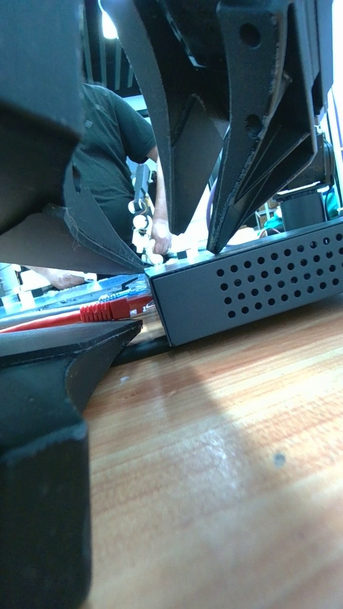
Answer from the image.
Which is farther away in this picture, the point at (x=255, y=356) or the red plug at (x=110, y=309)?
The red plug at (x=110, y=309).
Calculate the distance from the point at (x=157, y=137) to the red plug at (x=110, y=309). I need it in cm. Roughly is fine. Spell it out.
Ten centimetres.
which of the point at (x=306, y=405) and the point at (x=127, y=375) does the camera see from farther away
The point at (x=127, y=375).
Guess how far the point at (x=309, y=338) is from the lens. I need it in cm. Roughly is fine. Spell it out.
Ten centimetres.
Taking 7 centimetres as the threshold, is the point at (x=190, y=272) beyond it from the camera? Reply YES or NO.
YES.
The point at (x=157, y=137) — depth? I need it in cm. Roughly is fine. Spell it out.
Sixteen centimetres.
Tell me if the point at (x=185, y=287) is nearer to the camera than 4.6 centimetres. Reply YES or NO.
NO.
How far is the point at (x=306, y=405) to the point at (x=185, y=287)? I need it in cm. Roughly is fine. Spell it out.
Six centimetres.
